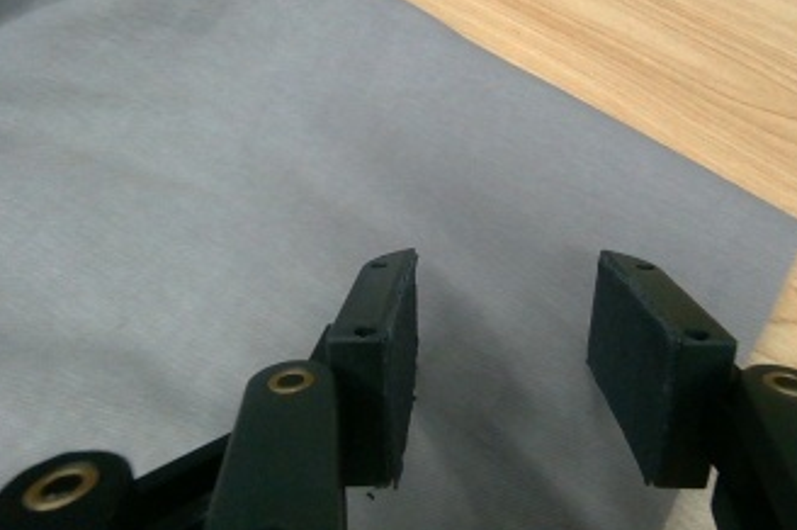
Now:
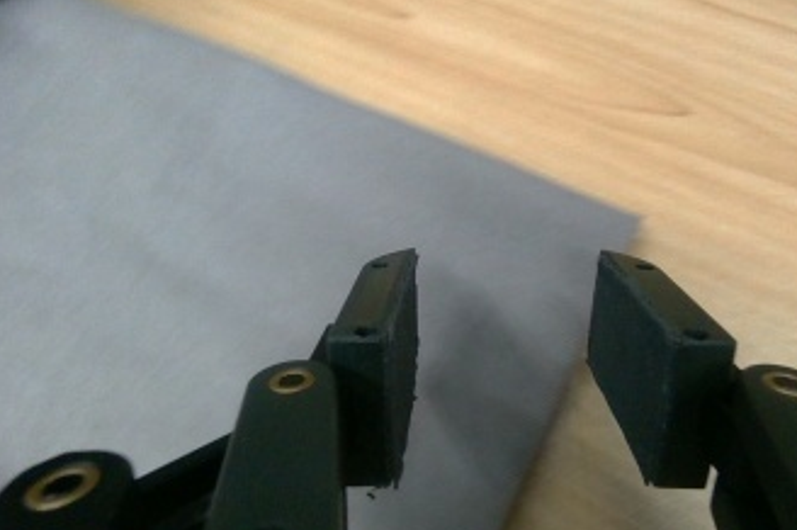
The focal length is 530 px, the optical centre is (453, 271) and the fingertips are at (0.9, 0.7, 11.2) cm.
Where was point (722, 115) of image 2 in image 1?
out of view
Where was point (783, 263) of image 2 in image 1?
out of view
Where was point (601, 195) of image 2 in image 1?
[757, 195]
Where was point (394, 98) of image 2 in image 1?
[547, 67]
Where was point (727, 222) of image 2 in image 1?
out of view
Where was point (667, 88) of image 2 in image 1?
out of view
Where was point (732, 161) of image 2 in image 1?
out of view
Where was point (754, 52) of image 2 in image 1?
out of view
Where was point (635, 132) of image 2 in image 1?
[791, 139]
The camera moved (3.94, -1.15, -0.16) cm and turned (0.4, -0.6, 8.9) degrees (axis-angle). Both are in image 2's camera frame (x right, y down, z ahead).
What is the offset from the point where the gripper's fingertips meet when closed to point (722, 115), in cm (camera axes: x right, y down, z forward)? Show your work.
Match in image 1: out of view, so can't triangulate
Depth ≈ 15.4 cm
Right of the camera = (x - centre x) * depth / focal length = (722 - 453) * 15.4 / 530 = 7.8 cm
Down from the camera = (y - centre y) * depth / focal length = (115 - 271) * 15.4 / 530 = -4.5 cm
From the fingertips = (right, down, depth) - fingertips = (7.8, -4.5, 15.4) - (0.9, 0.7, 11.2) = (6.9, -5.2, 4.2) cm
If I closed now, would that point be between the fingertips? no
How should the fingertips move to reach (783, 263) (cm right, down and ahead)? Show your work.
Match in image 1: out of view, so can't triangulate
Depth ≈ 13.1 cm
Right of the camera = (x - centre x) * depth / focal length = (783 - 453) * 13.1 / 530 = 8.2 cm
Down from the camera = (y - centre y) * depth / focal length = (263 - 271) * 13.1 / 530 = -0.2 cm
From the fingertips = (right, down, depth) - fingertips = (8.2, -0.2, 13.1) - (0.9, 0.7, 11.2) = (7.3, -0.9, 1.9) cm
If I closed now, would that point be between the fingertips? no
